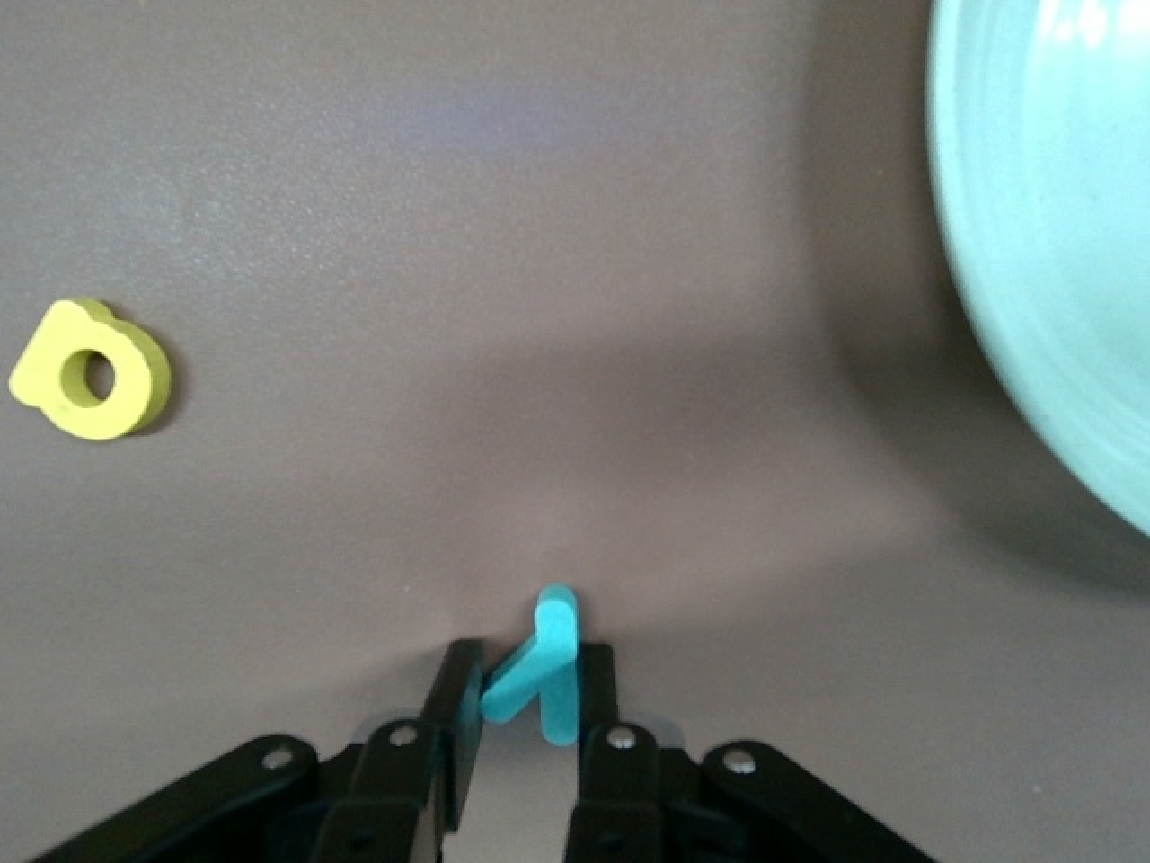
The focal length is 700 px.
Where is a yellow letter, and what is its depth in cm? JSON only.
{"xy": [78, 328], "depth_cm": 13.6}
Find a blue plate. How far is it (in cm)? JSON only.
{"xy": [1039, 81], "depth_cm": 12.7}
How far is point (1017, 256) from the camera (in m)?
0.13
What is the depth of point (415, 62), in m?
0.13
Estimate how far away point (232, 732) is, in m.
0.16
